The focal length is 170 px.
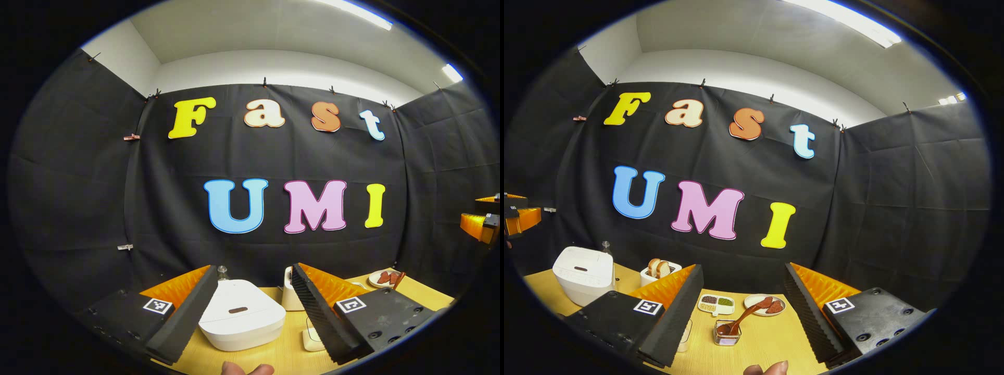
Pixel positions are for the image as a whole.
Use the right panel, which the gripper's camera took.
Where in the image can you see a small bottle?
(605,246)

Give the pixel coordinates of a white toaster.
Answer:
[650, 280]

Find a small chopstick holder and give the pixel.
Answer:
(727, 337)

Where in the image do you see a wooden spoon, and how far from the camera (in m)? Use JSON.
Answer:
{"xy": [745, 314], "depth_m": 0.358}

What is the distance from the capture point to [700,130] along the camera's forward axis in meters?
0.91

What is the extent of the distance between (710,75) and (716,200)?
1079 mm

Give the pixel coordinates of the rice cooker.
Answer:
(583, 272)

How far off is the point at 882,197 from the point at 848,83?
1920 millimetres

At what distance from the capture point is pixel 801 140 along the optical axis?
41.50 inches

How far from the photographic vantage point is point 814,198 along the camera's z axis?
998 millimetres

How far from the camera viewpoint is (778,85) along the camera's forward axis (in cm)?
128.0

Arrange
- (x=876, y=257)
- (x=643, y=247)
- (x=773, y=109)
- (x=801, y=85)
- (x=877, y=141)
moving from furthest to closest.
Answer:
1. (x=801, y=85)
2. (x=773, y=109)
3. (x=877, y=141)
4. (x=643, y=247)
5. (x=876, y=257)

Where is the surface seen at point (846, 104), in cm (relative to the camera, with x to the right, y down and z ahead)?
(108.5, -108.8, 149.8)

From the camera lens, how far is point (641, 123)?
2.487ft

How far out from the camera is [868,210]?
78.2 cm

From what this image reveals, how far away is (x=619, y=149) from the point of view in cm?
69.7

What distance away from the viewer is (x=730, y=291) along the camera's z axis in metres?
0.79

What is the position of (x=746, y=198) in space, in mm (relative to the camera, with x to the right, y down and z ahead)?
(-43, 66, 903)

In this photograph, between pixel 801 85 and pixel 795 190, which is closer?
pixel 795 190

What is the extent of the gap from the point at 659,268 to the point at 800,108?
1.63 metres

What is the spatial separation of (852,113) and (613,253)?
255.0cm

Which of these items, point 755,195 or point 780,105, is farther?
point 780,105
